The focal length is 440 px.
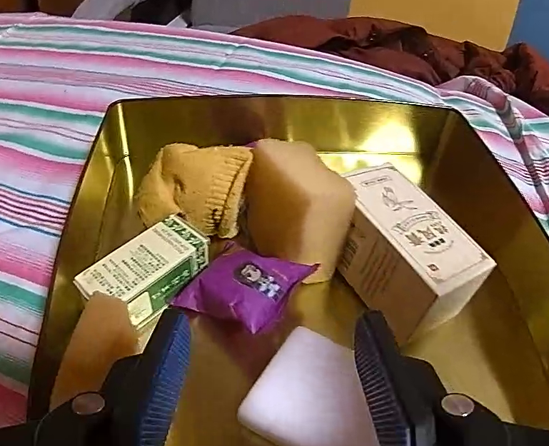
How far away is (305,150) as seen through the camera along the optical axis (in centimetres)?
23.9

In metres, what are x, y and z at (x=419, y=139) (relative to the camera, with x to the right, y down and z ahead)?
(0.120, -0.068, 0.346)

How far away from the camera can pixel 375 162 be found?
1.133ft

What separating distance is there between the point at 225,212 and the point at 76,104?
22.6 cm

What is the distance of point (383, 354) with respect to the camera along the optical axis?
9.7 centimetres

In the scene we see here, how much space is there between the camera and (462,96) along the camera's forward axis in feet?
1.512

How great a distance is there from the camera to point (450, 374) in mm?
224

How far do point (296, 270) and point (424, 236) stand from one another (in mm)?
70

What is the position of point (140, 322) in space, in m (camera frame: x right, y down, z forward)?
(-0.070, 0.053, 0.221)

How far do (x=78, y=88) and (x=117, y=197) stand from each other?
0.569 feet

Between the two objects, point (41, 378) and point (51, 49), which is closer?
point (41, 378)

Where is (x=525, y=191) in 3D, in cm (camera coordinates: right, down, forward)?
(22.4, -2.6, 34.7)

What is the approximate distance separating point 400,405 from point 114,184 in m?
0.263

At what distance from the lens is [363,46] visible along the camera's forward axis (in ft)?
2.158

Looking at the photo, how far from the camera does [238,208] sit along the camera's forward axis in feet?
0.815

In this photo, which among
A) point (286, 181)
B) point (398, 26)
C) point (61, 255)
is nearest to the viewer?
point (61, 255)

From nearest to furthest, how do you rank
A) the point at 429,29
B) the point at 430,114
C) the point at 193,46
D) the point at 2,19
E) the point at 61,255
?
the point at 61,255 → the point at 430,114 → the point at 193,46 → the point at 2,19 → the point at 429,29

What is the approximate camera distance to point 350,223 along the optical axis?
0.793ft

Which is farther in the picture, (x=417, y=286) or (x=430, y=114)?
(x=430, y=114)

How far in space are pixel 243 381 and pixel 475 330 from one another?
0.143m

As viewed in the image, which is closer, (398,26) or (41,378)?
(41,378)

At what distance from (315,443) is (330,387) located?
2.8 centimetres

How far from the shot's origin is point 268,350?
0.227m
